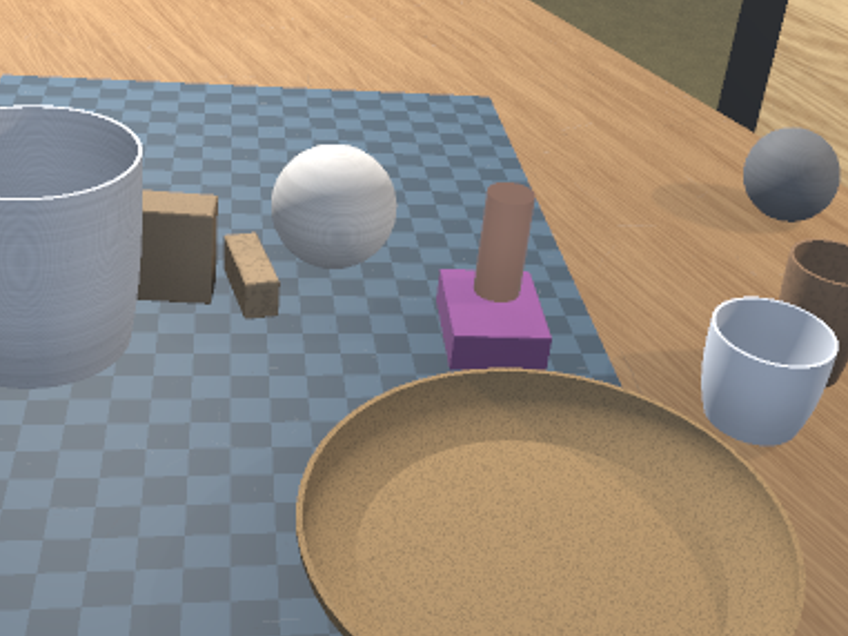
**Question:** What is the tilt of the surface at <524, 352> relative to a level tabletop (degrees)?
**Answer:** 90

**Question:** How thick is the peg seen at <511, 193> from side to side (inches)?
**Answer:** 0.9

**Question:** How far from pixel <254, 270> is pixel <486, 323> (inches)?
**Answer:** 4.7

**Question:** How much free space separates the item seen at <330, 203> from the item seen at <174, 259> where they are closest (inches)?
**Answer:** 1.3

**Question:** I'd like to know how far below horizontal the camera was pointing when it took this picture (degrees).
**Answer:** 33

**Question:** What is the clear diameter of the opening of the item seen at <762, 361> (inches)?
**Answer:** 2.2

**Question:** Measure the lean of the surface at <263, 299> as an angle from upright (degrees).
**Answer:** 0

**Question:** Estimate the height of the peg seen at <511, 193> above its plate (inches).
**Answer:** 2.2

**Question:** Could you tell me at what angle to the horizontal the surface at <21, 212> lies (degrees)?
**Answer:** 88

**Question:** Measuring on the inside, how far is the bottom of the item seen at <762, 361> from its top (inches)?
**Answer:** 1.7

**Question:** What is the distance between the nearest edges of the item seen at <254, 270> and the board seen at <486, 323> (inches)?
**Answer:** 3.2

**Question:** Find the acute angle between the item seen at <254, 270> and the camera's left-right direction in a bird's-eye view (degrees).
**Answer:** 70

